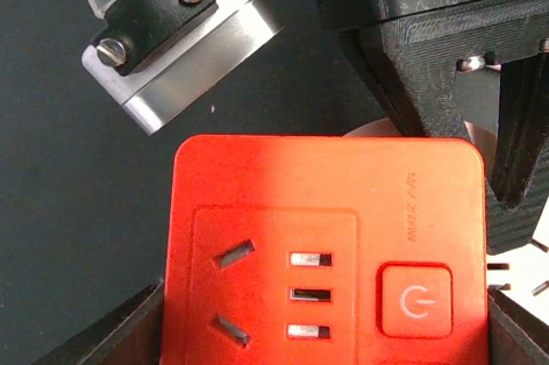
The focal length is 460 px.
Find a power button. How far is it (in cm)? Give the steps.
Pixel: (415, 301)
Opposite edges: (416, 266), (416, 336)
Apparent size = 336 - 266 = 70 px
Physical size ≈ 1.2 cm
Distance from the camera = focal length × physical size / apparent size = 460 × 1.2 / 70 = 7.9 cm
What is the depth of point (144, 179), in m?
0.197
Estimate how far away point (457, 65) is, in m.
0.105
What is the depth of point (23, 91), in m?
0.210
